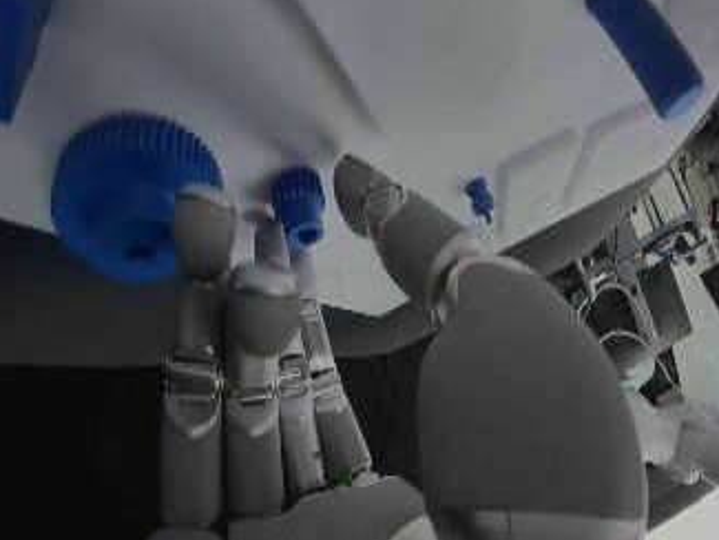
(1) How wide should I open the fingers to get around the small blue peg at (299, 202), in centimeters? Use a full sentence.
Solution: Measured across, the small blue peg at (299, 202) comes to 1.8 centimeters.
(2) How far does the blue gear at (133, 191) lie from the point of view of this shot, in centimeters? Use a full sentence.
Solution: The blue gear at (133, 191) appears at a camera distance of 6.6 centimeters.
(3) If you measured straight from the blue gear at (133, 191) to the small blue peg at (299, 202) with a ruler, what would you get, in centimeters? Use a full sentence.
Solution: In the real scene, the blue gear at (133, 191) and the small blue peg at (299, 202) are separated by 5.7 centimeters, point to point.
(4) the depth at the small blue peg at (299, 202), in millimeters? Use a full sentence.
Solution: The depth of the small blue peg at (299, 202) is 105 millimeters.
